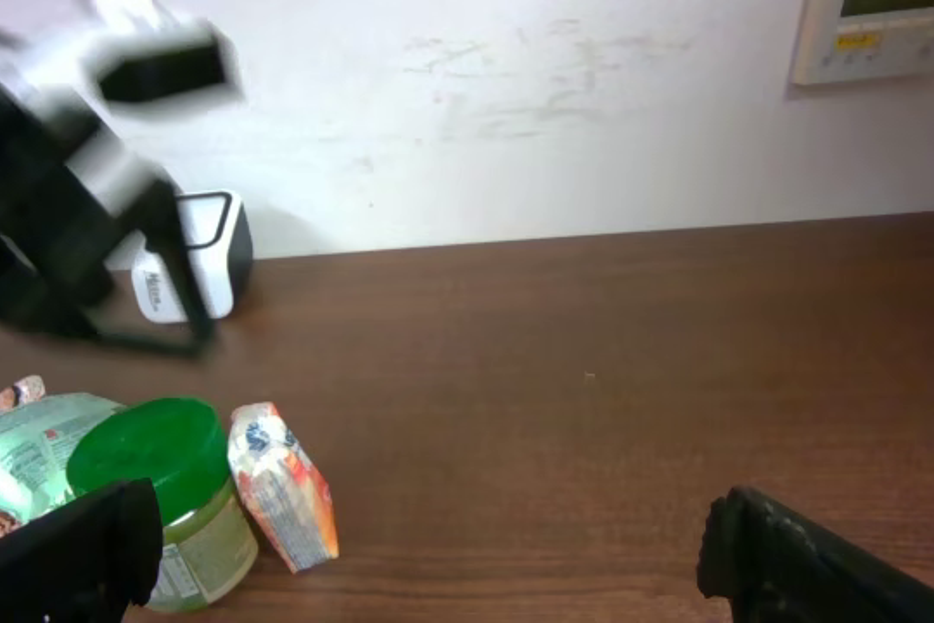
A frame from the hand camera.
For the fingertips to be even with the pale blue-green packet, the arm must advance 15.6 centimeters.
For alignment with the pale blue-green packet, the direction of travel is left.
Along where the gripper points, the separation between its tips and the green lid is 13.4 centimeters.
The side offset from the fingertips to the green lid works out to 12.2 centimeters to the left.
